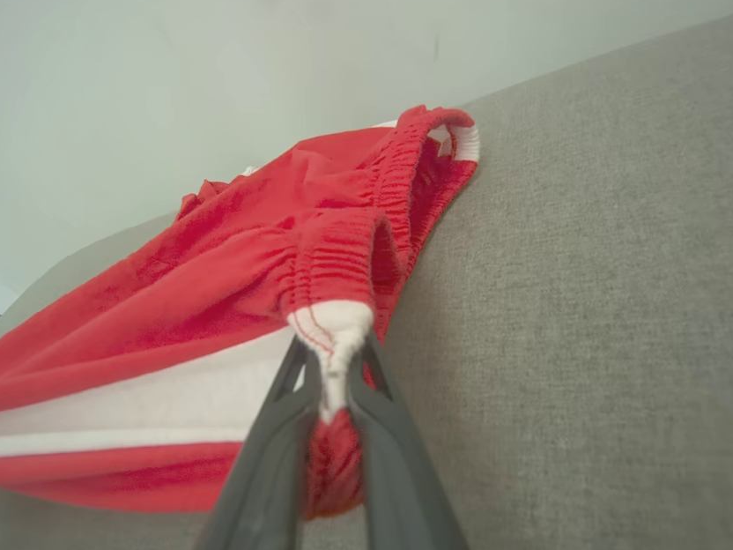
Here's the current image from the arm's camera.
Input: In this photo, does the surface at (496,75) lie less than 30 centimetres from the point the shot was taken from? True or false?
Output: False.
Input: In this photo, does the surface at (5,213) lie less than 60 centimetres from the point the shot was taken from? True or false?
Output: False.
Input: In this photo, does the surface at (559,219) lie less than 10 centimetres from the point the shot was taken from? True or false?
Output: False.
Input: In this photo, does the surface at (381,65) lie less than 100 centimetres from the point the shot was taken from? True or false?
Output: True.
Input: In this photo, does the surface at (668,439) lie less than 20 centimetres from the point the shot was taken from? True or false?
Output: True.
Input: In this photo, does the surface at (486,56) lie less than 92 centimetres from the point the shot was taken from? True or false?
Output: True.
